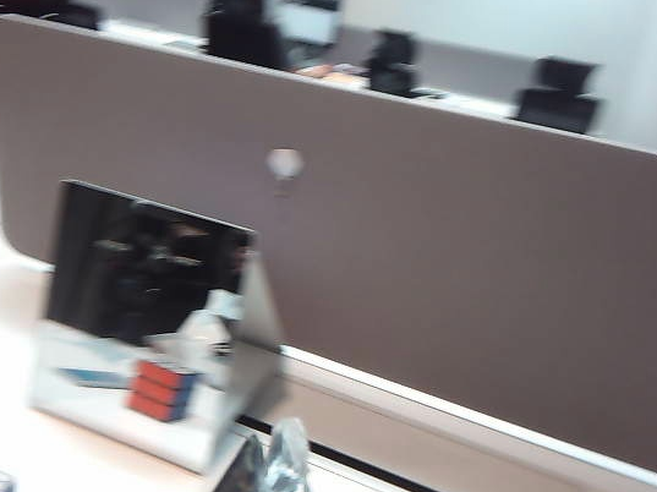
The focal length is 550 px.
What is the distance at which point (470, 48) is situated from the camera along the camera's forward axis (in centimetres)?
381.1

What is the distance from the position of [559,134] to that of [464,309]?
0.205 meters

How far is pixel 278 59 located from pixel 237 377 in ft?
9.807

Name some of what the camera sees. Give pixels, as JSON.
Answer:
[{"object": "mirror", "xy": [148, 305]}]

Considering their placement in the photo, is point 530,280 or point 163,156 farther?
point 163,156

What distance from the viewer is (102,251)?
522 millimetres

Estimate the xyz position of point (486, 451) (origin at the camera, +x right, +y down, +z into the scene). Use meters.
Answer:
(0.172, 0.223, 0.619)

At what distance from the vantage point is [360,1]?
401.7 centimetres

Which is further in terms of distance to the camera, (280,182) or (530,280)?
(280,182)

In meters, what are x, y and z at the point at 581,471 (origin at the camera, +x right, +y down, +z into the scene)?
(0.274, 0.244, 0.617)

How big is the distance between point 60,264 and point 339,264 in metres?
0.288

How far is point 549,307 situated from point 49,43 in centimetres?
63.2

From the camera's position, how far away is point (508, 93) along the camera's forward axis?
12.206 ft

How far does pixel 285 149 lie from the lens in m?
0.602

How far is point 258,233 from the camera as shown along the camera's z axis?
2.140ft

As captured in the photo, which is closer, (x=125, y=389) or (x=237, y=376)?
(x=125, y=389)

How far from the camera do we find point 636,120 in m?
3.563

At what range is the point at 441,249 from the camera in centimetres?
59.0
